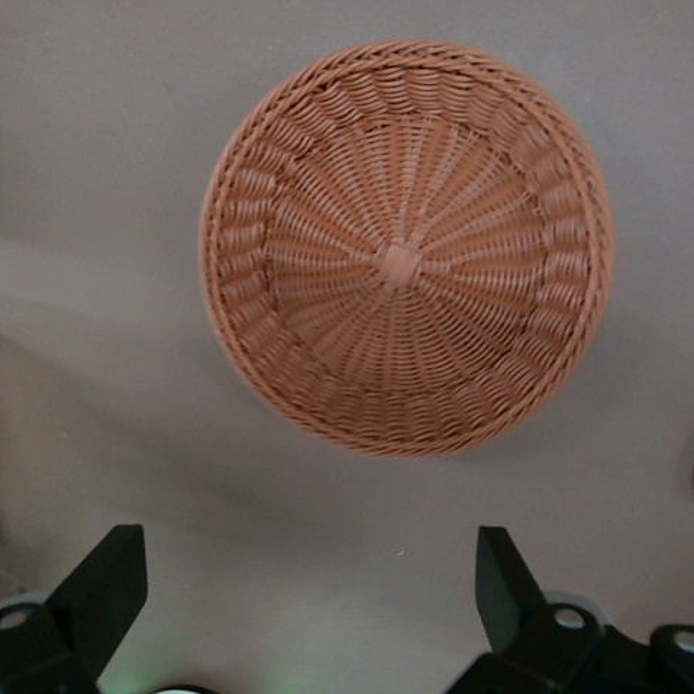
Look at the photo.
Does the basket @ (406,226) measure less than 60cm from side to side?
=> yes
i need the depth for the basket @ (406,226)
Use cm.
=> 43.3cm
